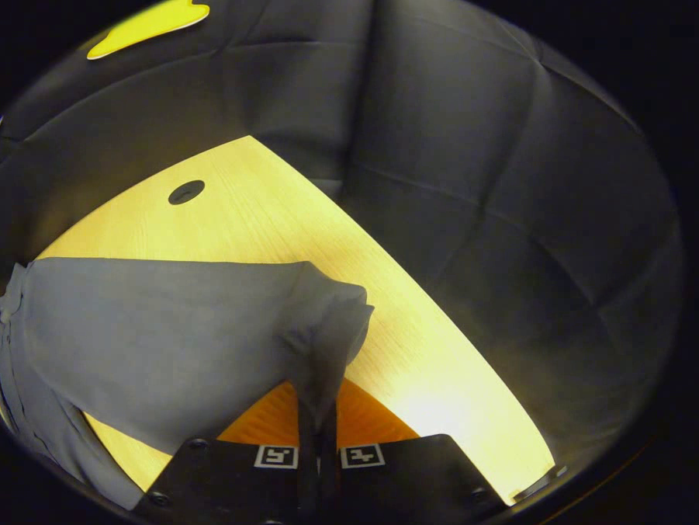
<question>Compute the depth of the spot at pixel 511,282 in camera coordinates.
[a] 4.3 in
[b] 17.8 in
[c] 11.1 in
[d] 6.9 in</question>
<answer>b</answer>
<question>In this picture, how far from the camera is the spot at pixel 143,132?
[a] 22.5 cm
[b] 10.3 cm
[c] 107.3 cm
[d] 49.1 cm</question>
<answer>a</answer>
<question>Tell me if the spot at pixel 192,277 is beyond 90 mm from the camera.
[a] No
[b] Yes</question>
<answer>b</answer>
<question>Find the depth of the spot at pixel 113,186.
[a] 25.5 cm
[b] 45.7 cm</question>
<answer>a</answer>
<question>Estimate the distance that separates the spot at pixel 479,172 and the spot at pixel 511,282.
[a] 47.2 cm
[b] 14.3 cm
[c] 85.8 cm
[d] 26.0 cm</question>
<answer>d</answer>
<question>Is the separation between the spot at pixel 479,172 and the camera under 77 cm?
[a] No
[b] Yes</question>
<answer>b</answer>
